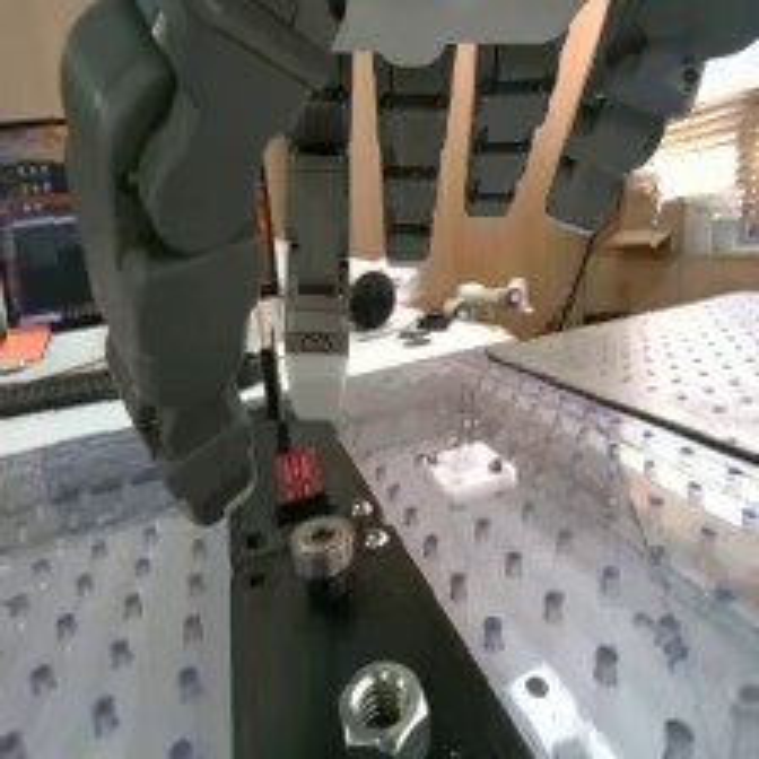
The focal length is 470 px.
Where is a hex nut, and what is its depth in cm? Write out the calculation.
Pixel: (384, 709)
Edges: (340, 709), (428, 709)
Size in the image = 428 - 340 = 88 px
Physical size: about 2.0 cm
Depth = focal length * physical size / size in the image = 470 * 2.0 / 88 = 10.7 cm
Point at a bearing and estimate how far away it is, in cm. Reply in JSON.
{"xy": [323, 550], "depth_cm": 16.2}
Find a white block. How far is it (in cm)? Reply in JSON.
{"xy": [472, 472], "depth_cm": 24.1}
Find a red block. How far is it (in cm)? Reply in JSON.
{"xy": [299, 476], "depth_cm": 22.3}
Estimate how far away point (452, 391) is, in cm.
38.7
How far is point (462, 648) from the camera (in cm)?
14.0
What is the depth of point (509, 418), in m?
0.319
